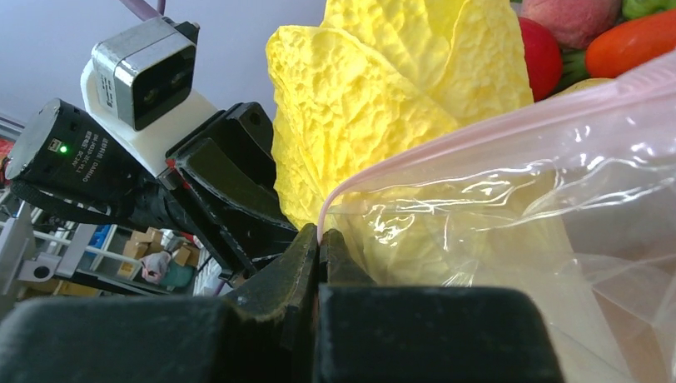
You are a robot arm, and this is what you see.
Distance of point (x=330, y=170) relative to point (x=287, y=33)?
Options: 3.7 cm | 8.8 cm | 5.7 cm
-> 5.7 cm
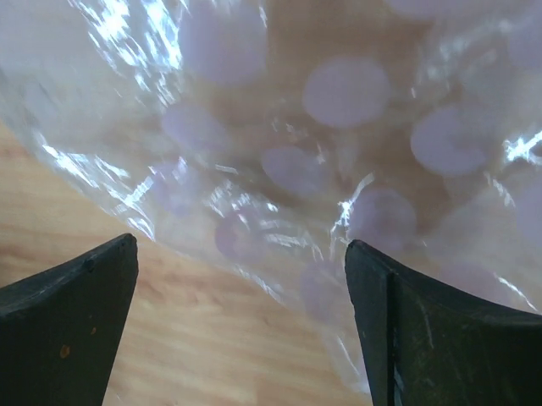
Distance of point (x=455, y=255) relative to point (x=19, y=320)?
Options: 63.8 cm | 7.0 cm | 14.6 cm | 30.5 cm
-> 14.6 cm
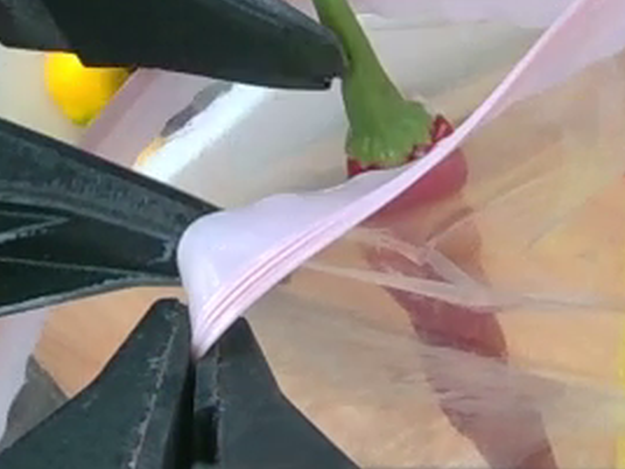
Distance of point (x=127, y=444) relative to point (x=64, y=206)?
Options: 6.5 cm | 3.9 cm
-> 6.5 cm
